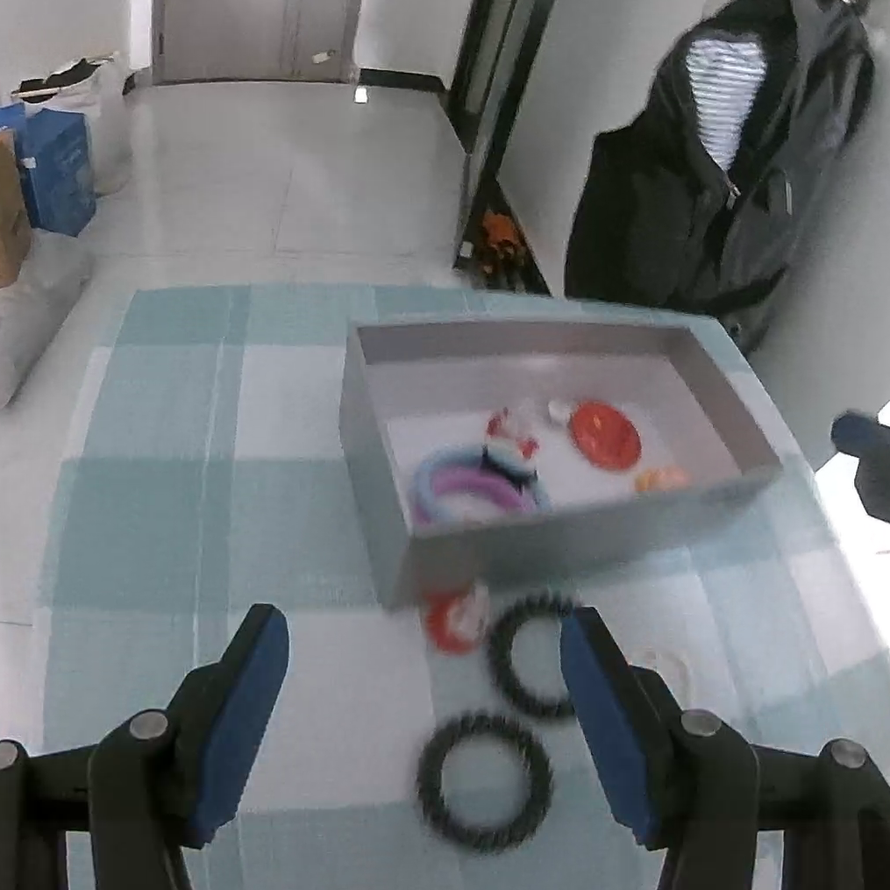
If the red disc gets towed away from the middle of the image, which side goes last, left or right? Left
Which of the red-and-white clip or the red disc would come nearer the other if slid leftward in the camera's view? The red disc
